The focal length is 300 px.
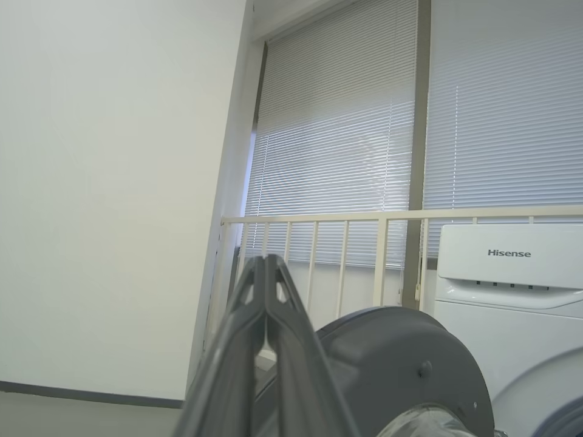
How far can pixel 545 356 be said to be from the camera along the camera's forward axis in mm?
385

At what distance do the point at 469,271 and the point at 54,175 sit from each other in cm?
136.6

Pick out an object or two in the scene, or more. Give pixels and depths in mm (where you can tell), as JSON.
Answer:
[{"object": "plain off-white wall", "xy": [56, 181], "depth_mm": 1077}, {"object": "cream railing", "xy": [340, 219]}, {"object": "thin dark skirting strip", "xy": [7, 389]}, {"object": "grey-brown upright frame post", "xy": [420, 122]}]

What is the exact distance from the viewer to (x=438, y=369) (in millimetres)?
266

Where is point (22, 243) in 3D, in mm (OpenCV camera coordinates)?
(-1019, 97, 1029)

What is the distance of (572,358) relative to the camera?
0.374m

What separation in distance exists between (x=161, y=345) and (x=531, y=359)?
124.5cm

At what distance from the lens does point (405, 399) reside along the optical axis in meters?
0.233

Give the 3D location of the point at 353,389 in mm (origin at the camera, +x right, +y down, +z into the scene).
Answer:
(41, 116, 203)

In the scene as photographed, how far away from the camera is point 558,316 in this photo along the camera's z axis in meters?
0.384

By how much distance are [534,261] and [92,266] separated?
133.4 centimetres

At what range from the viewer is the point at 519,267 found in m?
0.412

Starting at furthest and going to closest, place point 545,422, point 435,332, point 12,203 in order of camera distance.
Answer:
point 12,203 → point 545,422 → point 435,332

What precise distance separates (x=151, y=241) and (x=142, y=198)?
7.35 inches

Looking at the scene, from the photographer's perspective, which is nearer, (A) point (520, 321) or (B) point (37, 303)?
(A) point (520, 321)

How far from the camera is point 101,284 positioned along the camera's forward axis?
3.719ft

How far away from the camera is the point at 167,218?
49.08 inches

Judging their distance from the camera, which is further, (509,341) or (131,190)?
(131,190)
